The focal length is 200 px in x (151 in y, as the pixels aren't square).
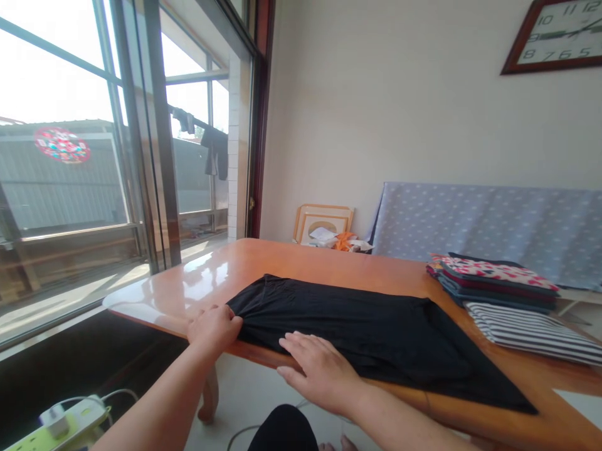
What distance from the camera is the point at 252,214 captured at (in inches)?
66.43

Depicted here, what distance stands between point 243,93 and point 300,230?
1422 mm

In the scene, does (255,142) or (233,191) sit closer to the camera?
(255,142)

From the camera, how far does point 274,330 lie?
1.373 ft

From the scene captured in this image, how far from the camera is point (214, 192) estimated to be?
3.420 m

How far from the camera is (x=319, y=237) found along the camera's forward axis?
5.845 feet

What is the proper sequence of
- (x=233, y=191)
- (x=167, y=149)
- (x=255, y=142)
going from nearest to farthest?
(x=167, y=149) → (x=255, y=142) → (x=233, y=191)

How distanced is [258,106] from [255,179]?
0.646 metres

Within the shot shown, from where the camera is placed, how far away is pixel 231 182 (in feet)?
5.494

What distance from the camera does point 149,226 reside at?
83.9 cm

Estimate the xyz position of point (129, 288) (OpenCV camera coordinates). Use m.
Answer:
(-0.563, 0.276, 0.587)

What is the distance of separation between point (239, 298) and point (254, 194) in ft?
4.195

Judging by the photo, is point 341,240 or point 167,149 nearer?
point 167,149

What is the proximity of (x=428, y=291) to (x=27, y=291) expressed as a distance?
3.161 meters

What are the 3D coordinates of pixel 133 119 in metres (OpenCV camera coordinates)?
(-0.629, -0.528, 0.706)

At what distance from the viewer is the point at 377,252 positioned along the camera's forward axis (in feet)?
5.226

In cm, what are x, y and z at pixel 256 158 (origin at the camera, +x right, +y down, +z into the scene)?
(-35.6, -69.5, 155.4)

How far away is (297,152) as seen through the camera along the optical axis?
1721 mm

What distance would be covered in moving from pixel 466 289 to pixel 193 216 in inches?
86.38

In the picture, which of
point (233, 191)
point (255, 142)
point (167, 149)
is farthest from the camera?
point (233, 191)

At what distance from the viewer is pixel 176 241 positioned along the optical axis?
2.958 ft

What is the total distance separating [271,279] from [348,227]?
1.276m
